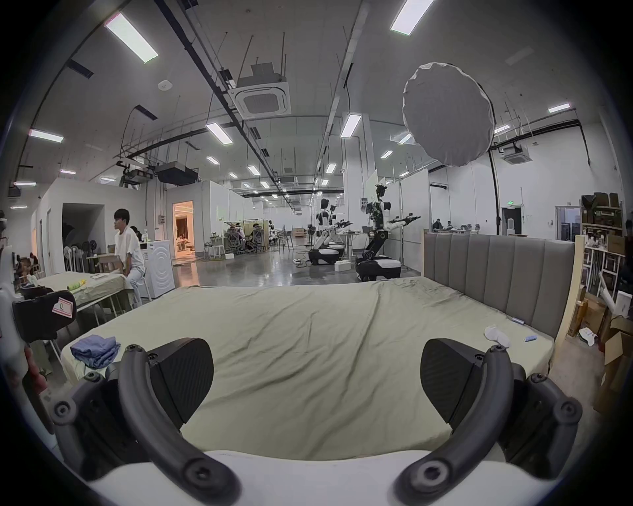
Give me the depth of the point at (307,266). Measure in centimetres. No need to be exact. Use a full sentence. The distance between the lens and the point at (307,266) is 441 cm.
What's the z-distance of the point at (302,222) from the camera? Measure in centimetres. No need to be exact. Use a full sentence. From where the picture was taken, the point at (302,222) is about 807 cm away.
Given the point at (327,277) and the point at (269,149), return the one farther from the camera. Use a full sentence. Of the point at (327,277) and the point at (269,149), the more distant from the viewpoint is the point at (269,149).
Depth-wise, the point at (172,146) or the point at (350,278): which comes first? Use a full sentence. Checking the point at (172,146) against the point at (350,278), the one with less depth is the point at (350,278).
What distance separates the point at (345,105) from the camera? Measure in centimetres. No need to be exact. Use a full sentence. As far as I can tell, the point at (345,105) is 512 cm from the camera.
